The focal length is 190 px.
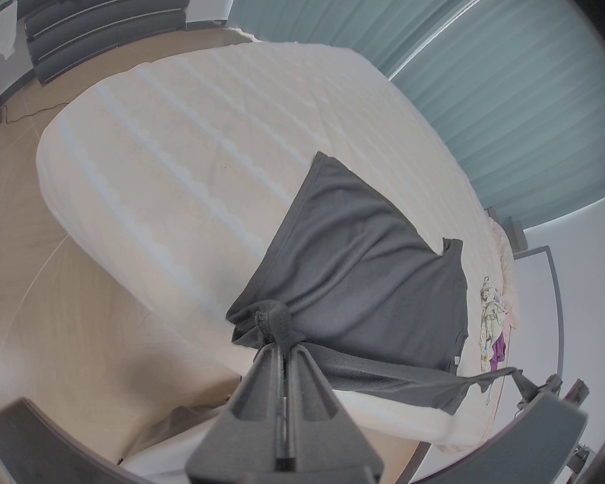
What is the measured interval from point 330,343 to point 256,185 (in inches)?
8.39

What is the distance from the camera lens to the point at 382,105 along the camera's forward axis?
1.920 feet

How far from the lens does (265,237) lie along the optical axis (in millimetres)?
211

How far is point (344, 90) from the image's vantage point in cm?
47.1

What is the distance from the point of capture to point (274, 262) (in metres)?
0.21

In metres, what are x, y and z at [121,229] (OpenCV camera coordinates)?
(-0.180, -0.014, 0.139)

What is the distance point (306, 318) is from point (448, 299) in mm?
409

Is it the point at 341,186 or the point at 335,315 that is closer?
the point at 335,315

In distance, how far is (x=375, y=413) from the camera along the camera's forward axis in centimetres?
21.9

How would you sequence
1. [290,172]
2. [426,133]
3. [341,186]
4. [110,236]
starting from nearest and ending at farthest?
[110,236]
[290,172]
[341,186]
[426,133]

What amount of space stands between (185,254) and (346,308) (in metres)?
0.20

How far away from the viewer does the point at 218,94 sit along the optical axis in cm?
24.4

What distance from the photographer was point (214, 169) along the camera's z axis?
0.20 meters

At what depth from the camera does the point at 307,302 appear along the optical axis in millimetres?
208

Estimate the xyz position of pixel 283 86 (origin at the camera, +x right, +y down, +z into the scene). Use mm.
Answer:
(-32, -330, 332)

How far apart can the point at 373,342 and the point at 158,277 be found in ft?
0.91

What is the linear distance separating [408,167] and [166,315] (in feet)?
2.03

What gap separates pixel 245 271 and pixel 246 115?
242 millimetres

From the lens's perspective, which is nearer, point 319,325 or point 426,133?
point 319,325

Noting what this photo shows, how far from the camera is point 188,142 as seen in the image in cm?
19.8

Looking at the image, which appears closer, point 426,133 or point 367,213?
point 367,213

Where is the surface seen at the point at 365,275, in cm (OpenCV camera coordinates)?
(9.0, 4.7, 26.4)

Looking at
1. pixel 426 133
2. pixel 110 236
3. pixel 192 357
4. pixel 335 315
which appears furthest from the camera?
pixel 426 133
